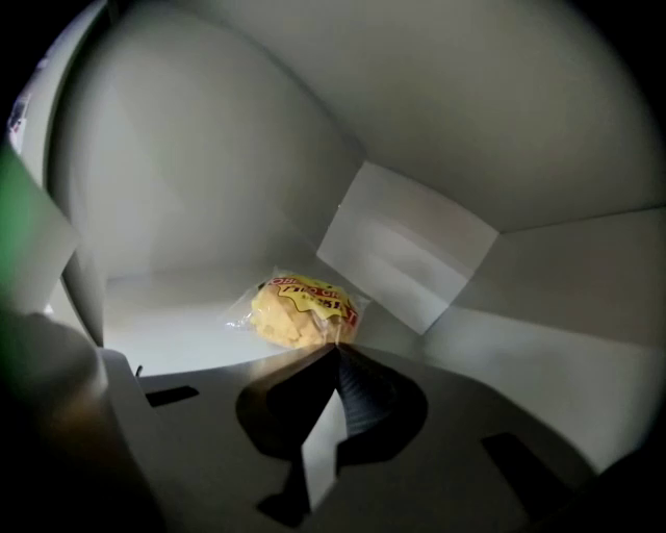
Prompt: Check whether the distance from the camera to point [423, 253] is below 0.15 m. Answer yes or no.
Response: no

Prompt: Of point [352, 269] and point [316, 184], which is a longer way from the camera?
Response: Point [352, 269] is the more distant one.

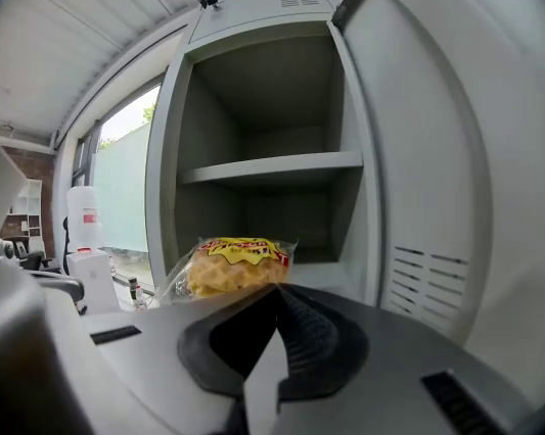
Prompt: Check whether the distance from the camera to point [324, 238] is below 0.25 m. Answer yes or no.
Response: no

Prompt: Of point [377, 250] and point [167, 92], which is a longer way from the camera?
Response: Point [167, 92] is the more distant one.

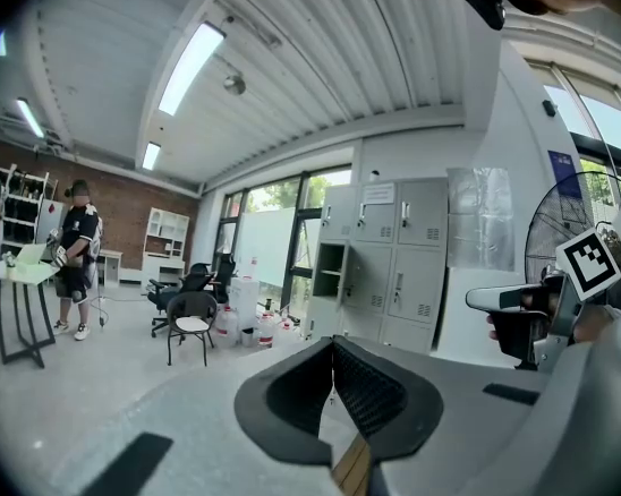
Prompt: Check whether the distance from the camera to point [380, 229] is below 2 m. Answer yes or no.
Response: yes

Prompt: Of point [447, 163] and point [269, 124], which is a longer way from the camera?
Response: Point [269, 124] is the more distant one.

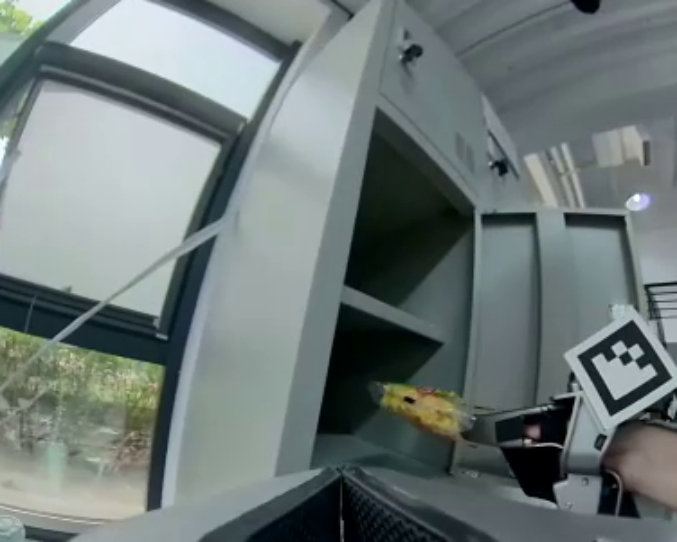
Prompt: Check whether the distance from the camera to point [510, 128] is below 0.9 m. Answer yes or no.
Response: no

Prompt: Of point [234, 308] and point [161, 454], which is a longer way from the camera?
Response: Point [161, 454] is the more distant one.

